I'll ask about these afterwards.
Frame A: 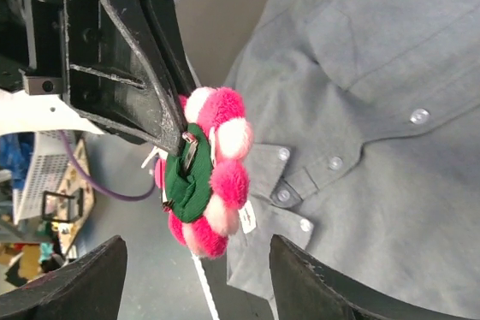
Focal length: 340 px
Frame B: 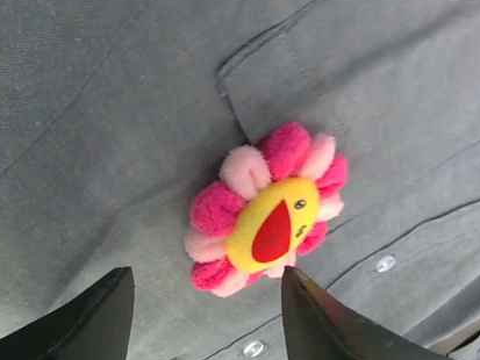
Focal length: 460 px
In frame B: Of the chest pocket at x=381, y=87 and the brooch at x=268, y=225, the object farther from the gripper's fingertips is the chest pocket.
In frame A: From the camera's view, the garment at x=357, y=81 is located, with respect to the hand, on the right.
